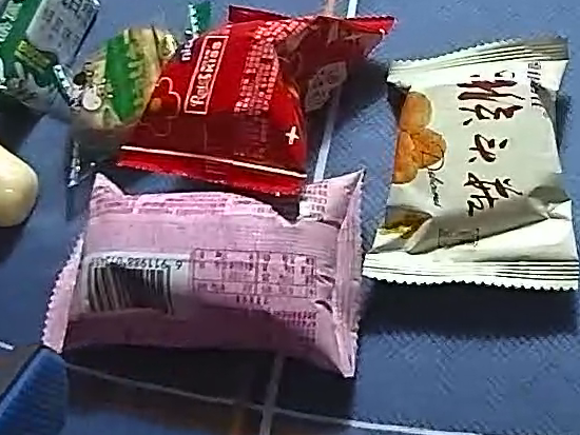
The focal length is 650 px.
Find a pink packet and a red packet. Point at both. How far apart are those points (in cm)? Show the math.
Pink packet: pixel (192, 269), depth ≈ 18.6 cm
Red packet: pixel (221, 116), depth ≈ 20.3 cm
Difference across the image ≈ 4.6 cm
Depth difference = 20.3 − 18.6 = 1.7 cm
Straight-line distance = √(difference across the image² + depth difference²) = √(4.6² + 1.7²) = 4.9 cm
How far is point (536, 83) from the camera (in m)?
0.207
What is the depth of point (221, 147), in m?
0.205
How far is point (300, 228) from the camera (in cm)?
19.0
